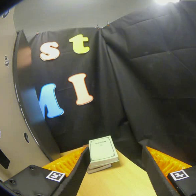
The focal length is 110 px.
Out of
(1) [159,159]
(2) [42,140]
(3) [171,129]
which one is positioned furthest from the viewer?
(3) [171,129]

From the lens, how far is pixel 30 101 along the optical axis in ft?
1.55

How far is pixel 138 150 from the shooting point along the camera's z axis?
87.2 cm

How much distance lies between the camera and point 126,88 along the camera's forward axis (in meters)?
0.84

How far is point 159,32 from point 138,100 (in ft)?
2.05

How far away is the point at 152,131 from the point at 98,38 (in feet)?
3.91

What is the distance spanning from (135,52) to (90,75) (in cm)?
47.5

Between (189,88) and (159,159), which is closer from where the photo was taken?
(159,159)

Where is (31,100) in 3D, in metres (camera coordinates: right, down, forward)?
(-0.356, 0.009, 0.491)

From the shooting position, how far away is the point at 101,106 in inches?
39.61

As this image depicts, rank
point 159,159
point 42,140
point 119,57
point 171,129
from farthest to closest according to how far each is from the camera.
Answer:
1. point 119,57
2. point 171,129
3. point 42,140
4. point 159,159

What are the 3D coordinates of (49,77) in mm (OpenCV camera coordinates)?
(-433, -213, 867)

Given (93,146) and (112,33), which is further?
(112,33)

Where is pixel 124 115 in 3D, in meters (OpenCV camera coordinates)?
(0.239, 0.179, 0.947)

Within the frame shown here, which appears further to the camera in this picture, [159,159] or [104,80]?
[104,80]

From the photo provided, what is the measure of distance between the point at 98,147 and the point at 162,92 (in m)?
0.60

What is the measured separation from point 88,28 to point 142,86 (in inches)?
39.39

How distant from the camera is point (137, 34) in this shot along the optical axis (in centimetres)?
67.4

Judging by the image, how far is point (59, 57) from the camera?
2.972ft

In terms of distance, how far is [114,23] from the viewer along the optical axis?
870mm

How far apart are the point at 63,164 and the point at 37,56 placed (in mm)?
1049

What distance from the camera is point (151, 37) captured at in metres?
0.59

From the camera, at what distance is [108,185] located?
0.40 meters
